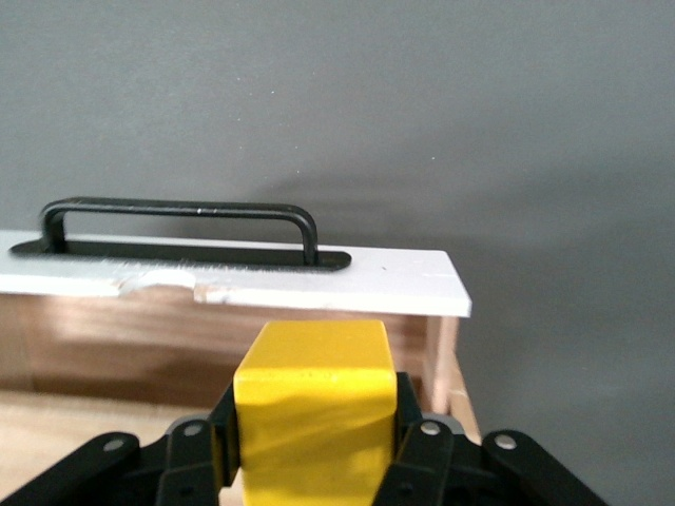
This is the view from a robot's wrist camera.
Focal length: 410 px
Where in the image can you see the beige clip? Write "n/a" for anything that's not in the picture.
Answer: n/a
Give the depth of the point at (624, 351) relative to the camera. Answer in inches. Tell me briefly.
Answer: The point at (624, 351) is at a depth of 16.0 in.
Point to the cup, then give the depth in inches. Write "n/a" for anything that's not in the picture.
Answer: n/a
